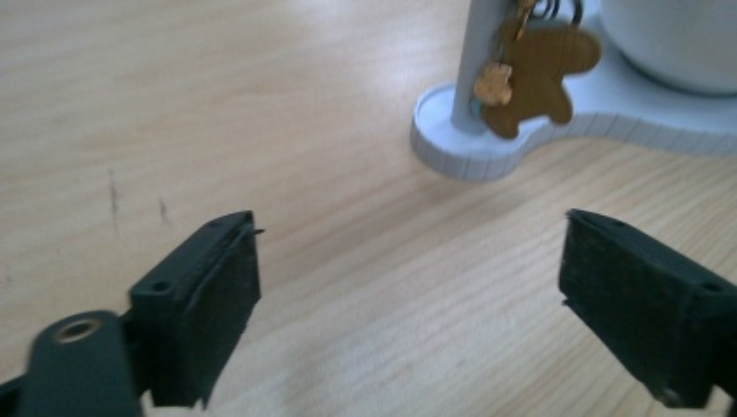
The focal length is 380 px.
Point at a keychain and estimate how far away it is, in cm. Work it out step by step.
Location: (548, 51)
Endpoints: (505, 138), (559, 23)
Size in pixels = √((559 − 505)² + (138 − 23)²) = 127 px
Real size ≈ 4.9 cm
Depth = focal length × real size / size in pixels = 380 × 4.9 / 127 = 14.7 cm
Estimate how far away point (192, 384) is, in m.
0.066
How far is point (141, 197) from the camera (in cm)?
17.8
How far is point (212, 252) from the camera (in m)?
0.075
